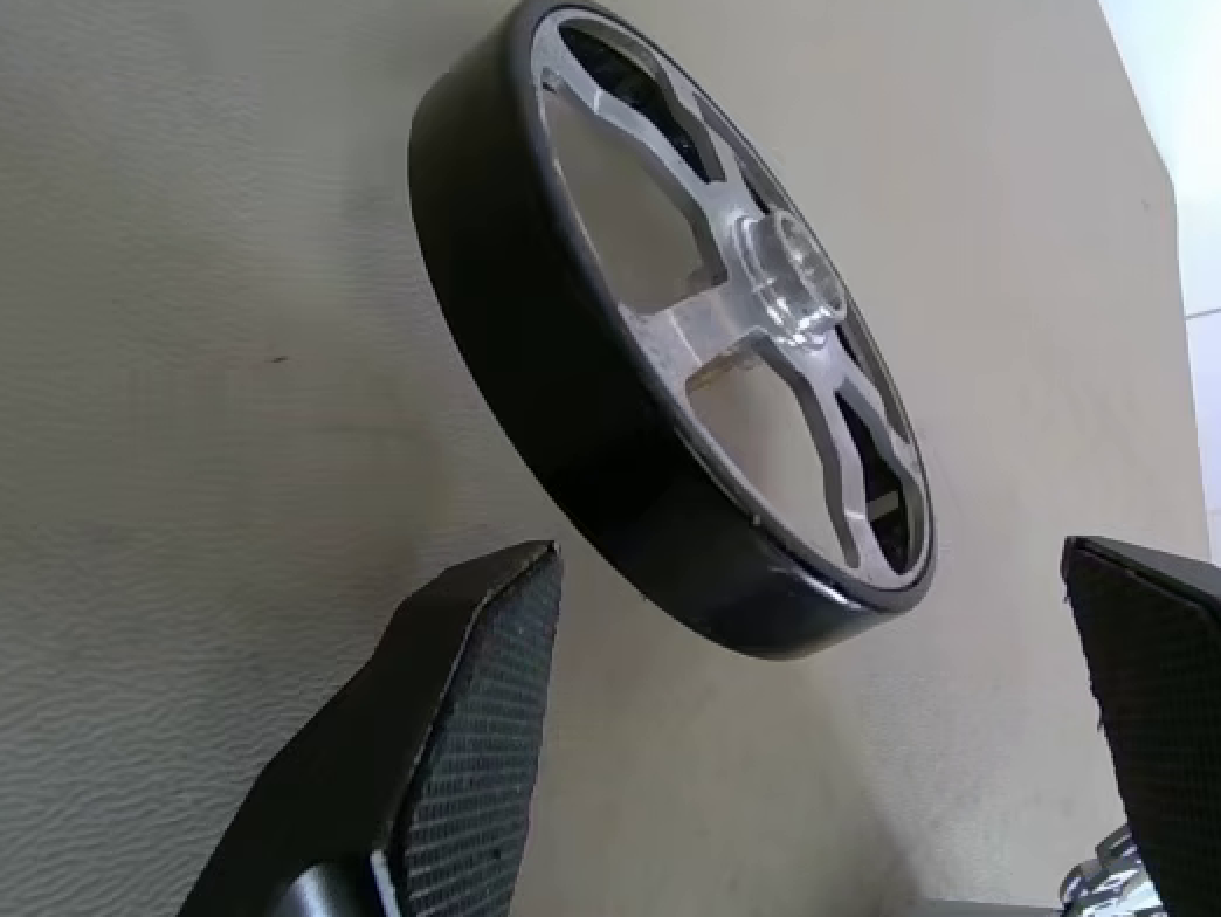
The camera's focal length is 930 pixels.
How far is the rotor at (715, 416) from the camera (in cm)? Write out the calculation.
True size ~ 8.2 cm
Edge pixels: (472, 51), (857, 629)
Size in pixels = sqrt((857 - 472)**2 + (629 - 51)**2) = 694 px
Depth = focal length * true size / size in pixels = 930 * 8.2 / 694 = 11.0 cm
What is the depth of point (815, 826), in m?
0.155
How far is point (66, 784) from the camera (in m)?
0.072
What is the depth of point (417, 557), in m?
0.101
